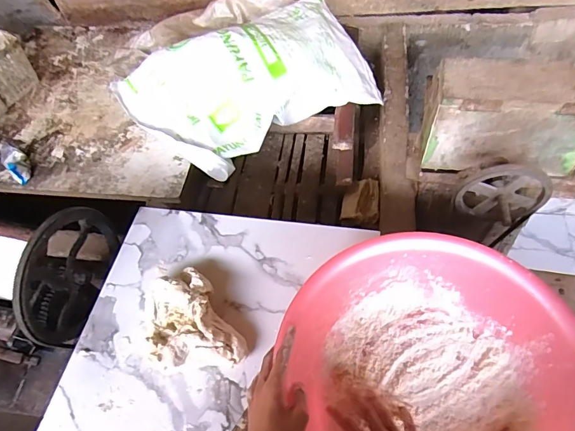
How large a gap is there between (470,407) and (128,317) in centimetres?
57.0

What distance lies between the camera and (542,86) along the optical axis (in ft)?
2.70

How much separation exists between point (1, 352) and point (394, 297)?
677mm

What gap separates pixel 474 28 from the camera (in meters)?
1.46

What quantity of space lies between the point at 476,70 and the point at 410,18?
73.9 centimetres

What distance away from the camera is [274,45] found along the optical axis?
1105 mm

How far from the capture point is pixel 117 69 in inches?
56.61

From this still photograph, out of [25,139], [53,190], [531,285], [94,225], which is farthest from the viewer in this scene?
[25,139]

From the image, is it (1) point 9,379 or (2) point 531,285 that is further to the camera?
(1) point 9,379

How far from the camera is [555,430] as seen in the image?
51.1 centimetres

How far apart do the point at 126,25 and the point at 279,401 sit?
1.59 metres

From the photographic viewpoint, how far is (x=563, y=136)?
0.87m

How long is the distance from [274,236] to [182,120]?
1.873ft

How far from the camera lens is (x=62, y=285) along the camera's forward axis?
2.517 feet

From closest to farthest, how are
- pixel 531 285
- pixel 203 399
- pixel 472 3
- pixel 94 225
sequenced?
pixel 531 285, pixel 203 399, pixel 94 225, pixel 472 3

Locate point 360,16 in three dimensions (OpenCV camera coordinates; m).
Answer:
(0.274, -0.744, 1.534)

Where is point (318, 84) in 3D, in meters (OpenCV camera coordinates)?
(0.087, -0.361, 1.131)

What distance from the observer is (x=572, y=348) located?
524 millimetres

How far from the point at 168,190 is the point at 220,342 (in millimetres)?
623

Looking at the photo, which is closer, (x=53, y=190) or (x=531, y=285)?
(x=531, y=285)

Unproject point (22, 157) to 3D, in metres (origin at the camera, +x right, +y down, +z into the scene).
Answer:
(-0.803, -0.176, 1.252)

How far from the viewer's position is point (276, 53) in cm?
109.5

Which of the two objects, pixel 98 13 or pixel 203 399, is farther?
pixel 98 13
